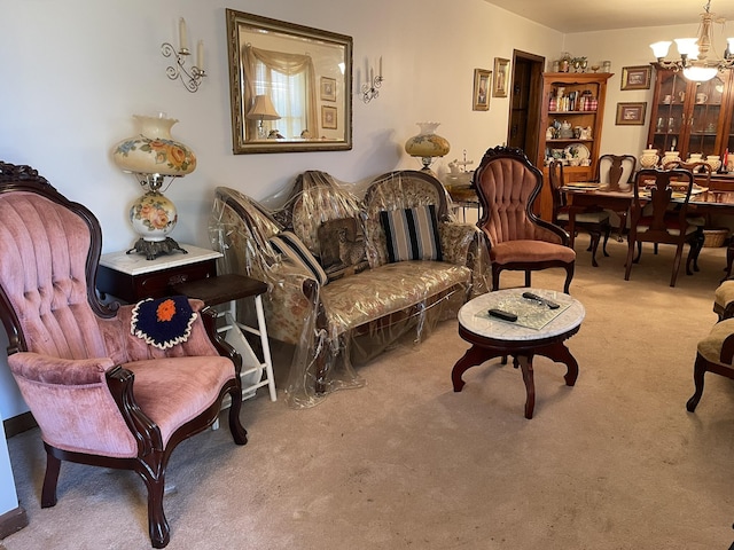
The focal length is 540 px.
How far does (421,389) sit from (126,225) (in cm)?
173

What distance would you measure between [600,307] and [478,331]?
206 cm

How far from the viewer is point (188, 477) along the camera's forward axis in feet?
6.97

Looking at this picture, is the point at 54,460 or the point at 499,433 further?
the point at 499,433

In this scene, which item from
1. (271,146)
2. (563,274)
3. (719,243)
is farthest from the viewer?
(719,243)

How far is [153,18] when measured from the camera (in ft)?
8.74

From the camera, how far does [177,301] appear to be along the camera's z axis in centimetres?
218

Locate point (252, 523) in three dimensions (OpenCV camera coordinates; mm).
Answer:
(-396, 862, 1876)

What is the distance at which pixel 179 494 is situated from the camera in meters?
2.02

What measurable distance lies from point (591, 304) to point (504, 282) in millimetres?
788

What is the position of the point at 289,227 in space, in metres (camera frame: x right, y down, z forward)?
(-0.47, -0.29, 3.27)

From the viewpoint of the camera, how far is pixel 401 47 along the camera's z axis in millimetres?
4246

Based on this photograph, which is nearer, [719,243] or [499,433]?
[499,433]

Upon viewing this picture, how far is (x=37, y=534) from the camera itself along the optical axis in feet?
5.97

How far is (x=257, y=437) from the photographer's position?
94.7 inches

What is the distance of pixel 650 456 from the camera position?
226 centimetres

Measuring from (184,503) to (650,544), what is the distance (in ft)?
5.30

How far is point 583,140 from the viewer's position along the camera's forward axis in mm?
6848

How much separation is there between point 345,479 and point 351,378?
83 centimetres

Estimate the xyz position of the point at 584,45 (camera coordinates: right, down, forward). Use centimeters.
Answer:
(276, -292, 685)

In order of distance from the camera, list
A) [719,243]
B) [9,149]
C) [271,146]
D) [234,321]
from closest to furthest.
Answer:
[9,149] → [234,321] → [271,146] → [719,243]

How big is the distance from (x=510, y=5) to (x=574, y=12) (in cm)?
83

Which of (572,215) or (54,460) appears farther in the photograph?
(572,215)
